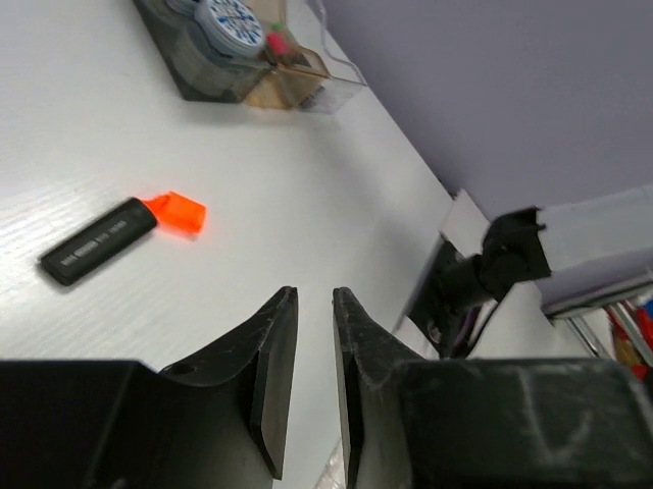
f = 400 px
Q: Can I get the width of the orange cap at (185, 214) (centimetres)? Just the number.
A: 2.5
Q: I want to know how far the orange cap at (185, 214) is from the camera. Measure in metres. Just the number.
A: 0.306
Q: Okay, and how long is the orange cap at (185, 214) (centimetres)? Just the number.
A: 4.2
